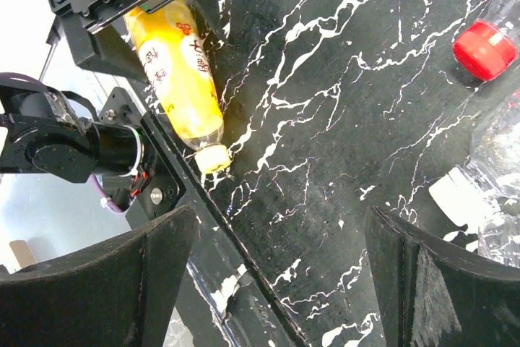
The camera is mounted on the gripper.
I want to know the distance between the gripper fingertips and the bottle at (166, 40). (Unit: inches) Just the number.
9.5

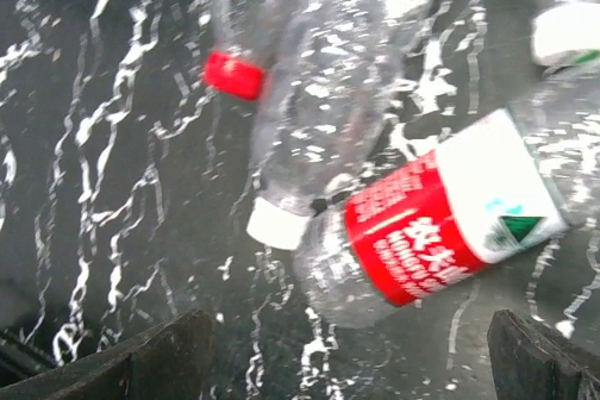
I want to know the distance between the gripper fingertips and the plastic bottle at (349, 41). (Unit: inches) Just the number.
6.2

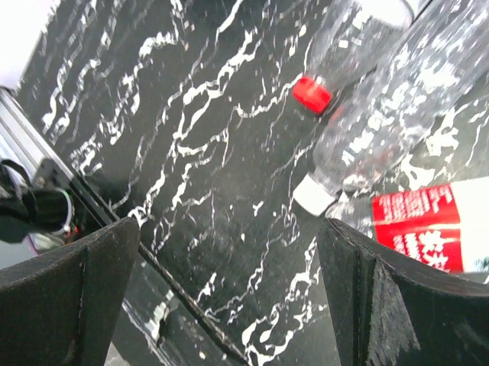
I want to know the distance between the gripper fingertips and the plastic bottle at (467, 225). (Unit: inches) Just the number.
6.1

